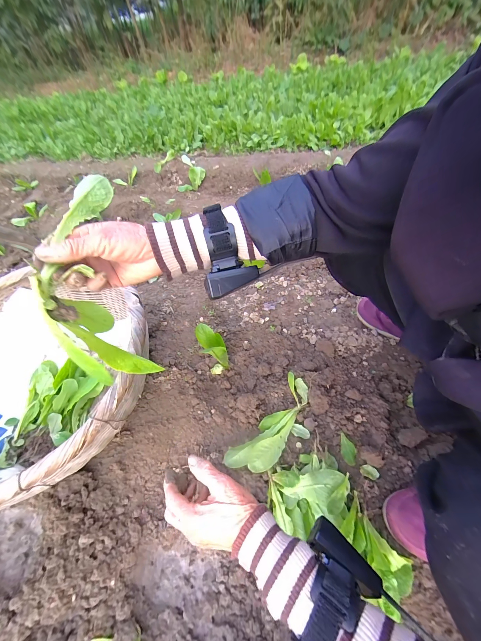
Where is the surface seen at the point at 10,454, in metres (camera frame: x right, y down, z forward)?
(-0.430, 0.250, 0.442)

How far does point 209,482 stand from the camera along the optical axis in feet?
0.863

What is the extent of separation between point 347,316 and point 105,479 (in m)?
0.636

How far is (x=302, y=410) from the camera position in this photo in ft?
1.586

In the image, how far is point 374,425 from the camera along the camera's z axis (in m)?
0.467

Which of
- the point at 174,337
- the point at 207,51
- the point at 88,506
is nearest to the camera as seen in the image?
the point at 88,506

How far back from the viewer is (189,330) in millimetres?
645

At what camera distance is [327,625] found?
187 millimetres

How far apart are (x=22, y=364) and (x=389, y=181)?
0.747m

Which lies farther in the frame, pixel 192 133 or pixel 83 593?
pixel 192 133

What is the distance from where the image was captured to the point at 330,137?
1257mm

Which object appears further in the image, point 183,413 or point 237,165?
point 237,165

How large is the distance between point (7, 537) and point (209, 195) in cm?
121.5

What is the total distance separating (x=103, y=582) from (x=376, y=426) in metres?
0.519

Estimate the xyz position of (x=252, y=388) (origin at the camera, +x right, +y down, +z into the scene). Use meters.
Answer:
(0.028, 0.151, 0.528)

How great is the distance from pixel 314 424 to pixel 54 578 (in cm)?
46.6

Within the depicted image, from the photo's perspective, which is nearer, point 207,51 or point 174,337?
point 174,337

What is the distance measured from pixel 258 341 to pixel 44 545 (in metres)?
0.530

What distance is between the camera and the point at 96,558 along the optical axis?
37.0 cm

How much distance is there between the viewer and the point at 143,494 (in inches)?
17.14

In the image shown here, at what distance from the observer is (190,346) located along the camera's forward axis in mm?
614

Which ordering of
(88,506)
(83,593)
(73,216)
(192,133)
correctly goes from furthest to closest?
(192,133)
(88,506)
(83,593)
(73,216)

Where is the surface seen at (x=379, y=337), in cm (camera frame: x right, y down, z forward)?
(32.6, 4.0, 55.4)
